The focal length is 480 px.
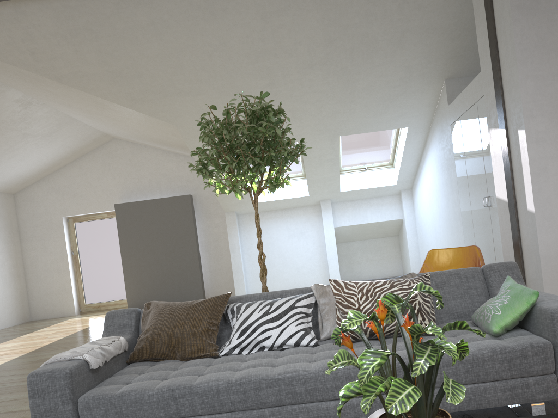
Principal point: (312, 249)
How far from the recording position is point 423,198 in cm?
843

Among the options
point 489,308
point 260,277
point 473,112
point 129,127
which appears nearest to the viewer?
point 489,308

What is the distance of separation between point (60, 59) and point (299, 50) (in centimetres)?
265

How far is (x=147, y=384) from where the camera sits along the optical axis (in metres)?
2.18

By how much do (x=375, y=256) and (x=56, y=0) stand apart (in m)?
7.27

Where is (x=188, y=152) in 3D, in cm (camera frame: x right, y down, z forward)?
(-243, -190, 949)

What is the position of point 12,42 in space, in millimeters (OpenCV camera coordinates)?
(-3127, -2157, 5037)

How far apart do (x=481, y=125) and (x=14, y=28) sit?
4922 millimetres

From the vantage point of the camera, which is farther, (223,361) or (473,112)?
(473,112)

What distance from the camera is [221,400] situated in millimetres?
2108

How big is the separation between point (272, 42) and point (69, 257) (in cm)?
744

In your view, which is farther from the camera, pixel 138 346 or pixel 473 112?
pixel 473 112

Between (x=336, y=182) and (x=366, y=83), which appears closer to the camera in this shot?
(x=366, y=83)

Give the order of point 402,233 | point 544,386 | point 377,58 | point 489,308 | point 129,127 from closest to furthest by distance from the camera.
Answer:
point 544,386 → point 489,308 → point 377,58 → point 129,127 → point 402,233

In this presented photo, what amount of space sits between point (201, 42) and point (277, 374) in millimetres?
4399

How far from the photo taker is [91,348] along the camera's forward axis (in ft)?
7.69

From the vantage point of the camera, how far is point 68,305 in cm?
1047

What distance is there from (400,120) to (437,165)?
87cm

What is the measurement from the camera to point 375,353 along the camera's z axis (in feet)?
3.74

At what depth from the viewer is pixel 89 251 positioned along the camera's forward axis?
10646mm

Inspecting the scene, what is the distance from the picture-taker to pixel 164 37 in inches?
204

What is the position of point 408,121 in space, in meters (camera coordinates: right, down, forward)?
(1.43, -1.89, 7.16)

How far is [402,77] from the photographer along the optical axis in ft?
20.4
